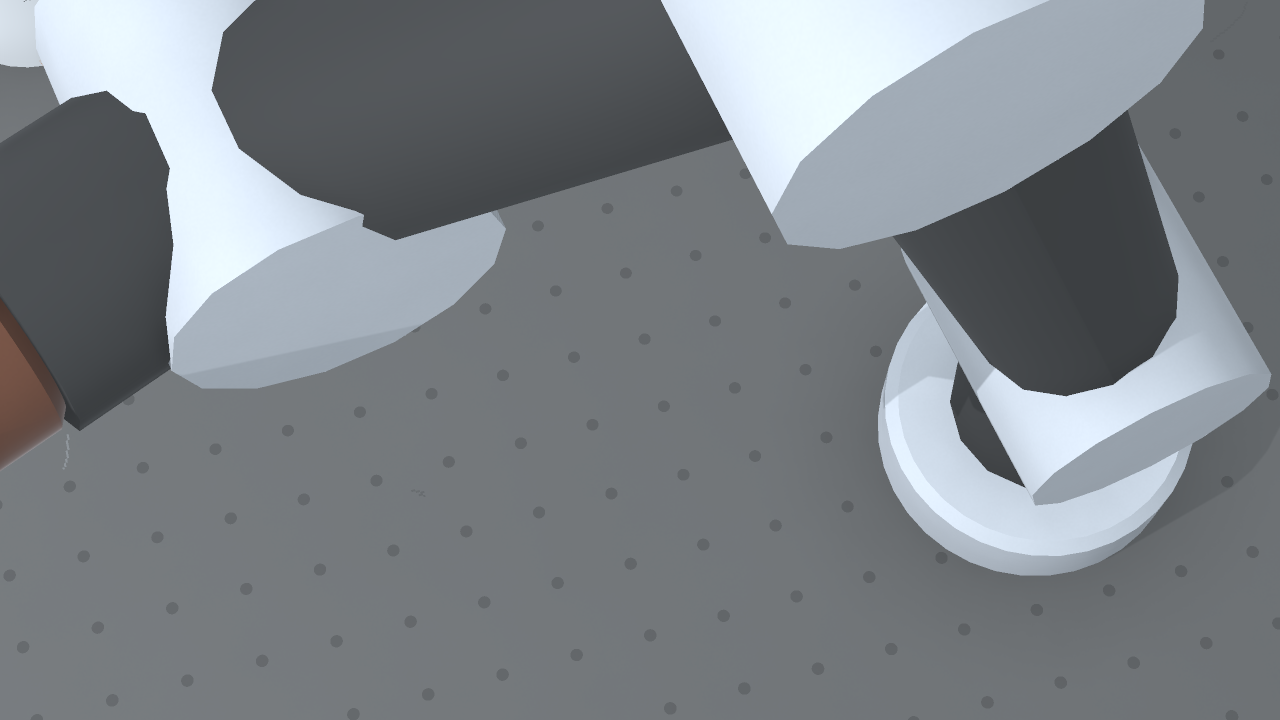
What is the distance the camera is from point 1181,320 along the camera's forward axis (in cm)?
66.7

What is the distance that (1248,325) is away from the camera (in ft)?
2.717

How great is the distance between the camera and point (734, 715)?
78.6 centimetres

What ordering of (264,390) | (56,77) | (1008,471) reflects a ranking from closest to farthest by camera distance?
(56,77), (1008,471), (264,390)

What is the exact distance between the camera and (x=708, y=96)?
40.6 centimetres

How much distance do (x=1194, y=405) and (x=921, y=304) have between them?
0.561 ft

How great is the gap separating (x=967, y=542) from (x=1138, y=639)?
68mm

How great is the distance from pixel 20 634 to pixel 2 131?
18.4cm

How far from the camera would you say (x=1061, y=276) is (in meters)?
0.537

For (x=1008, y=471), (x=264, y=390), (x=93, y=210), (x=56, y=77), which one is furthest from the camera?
(x=264, y=390)

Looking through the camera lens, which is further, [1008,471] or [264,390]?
[264,390]

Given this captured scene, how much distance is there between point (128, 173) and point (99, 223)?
1.2cm

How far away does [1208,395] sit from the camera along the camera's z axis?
0.670 metres

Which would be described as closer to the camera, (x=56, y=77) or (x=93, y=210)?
(x=93, y=210)

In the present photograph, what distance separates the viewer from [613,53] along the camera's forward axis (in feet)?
1.338

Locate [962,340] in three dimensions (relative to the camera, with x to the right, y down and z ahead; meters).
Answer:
(0.094, -0.006, 0.696)

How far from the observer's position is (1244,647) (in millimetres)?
792

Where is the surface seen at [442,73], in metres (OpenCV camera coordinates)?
(-0.036, -0.052, 0.436)

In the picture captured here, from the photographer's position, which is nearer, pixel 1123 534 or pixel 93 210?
pixel 93 210

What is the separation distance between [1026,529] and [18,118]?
38.4 cm

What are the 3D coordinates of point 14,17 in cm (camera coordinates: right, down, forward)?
(-21.4, -11.7, 82.1)

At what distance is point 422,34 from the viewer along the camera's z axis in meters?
0.439

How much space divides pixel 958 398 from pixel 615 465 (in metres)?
0.122
